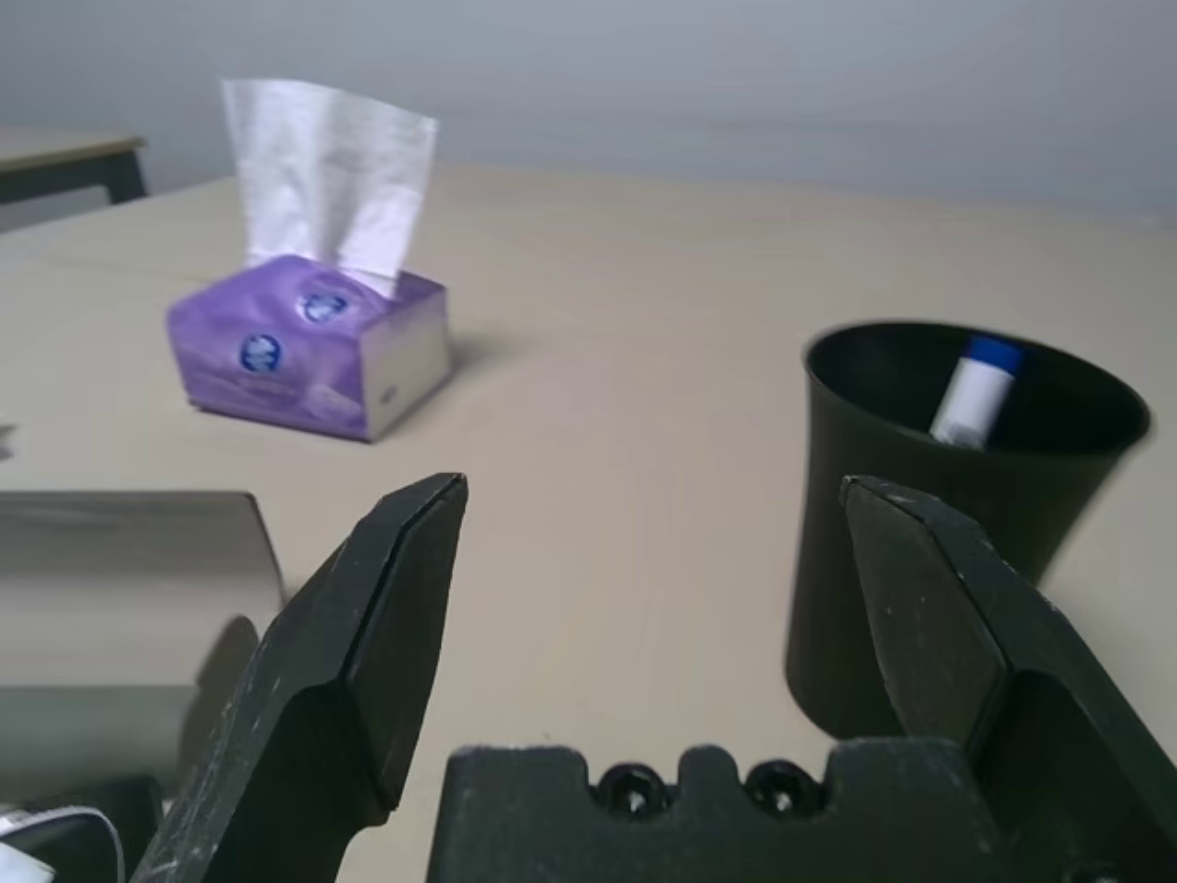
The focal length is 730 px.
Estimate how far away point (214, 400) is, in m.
0.403
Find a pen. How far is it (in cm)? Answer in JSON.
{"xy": [966, 387], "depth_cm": 21.5}
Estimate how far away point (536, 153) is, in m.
1.465
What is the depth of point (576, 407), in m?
0.427
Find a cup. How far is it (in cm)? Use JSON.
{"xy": [994, 490], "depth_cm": 16.6}
